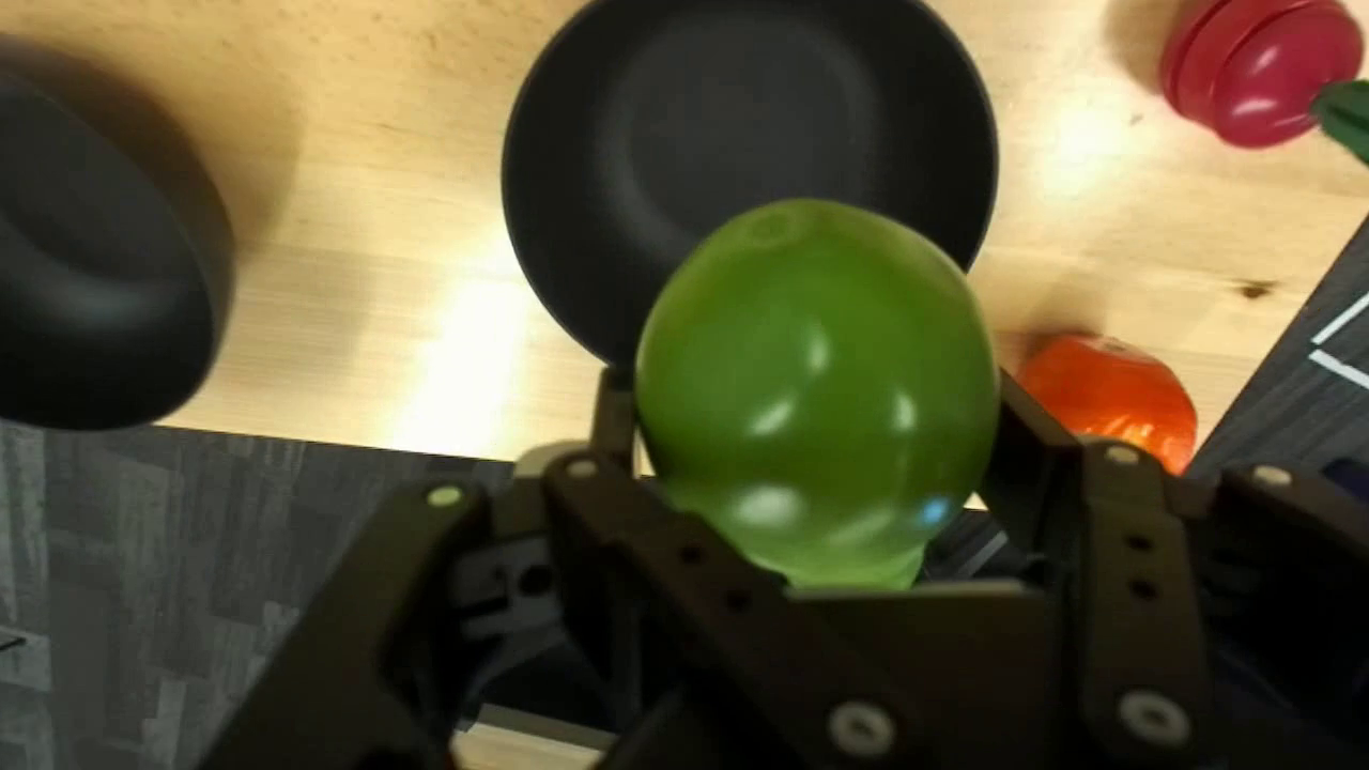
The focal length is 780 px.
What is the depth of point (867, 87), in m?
0.306
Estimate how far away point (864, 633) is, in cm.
8.8
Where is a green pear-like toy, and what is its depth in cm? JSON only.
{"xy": [817, 364], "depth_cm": 12.2}
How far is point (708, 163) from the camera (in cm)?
32.9
